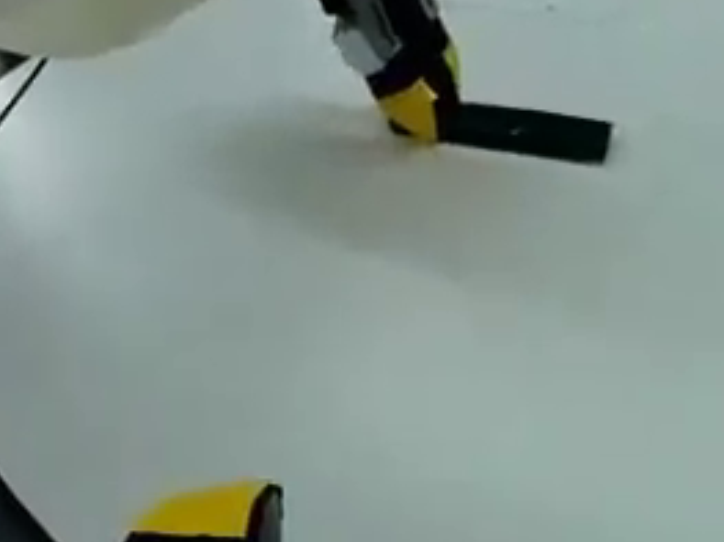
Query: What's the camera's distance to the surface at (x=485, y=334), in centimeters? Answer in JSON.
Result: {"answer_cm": 25.9}
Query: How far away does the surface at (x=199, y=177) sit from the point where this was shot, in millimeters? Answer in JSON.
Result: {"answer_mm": 396}
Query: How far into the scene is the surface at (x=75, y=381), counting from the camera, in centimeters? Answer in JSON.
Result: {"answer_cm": 28.3}
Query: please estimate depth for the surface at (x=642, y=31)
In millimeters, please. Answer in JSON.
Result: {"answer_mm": 464}
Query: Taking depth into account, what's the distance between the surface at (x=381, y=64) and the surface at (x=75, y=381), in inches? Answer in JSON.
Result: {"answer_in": 9.8}
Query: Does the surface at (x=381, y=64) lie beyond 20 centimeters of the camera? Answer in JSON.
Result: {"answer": true}
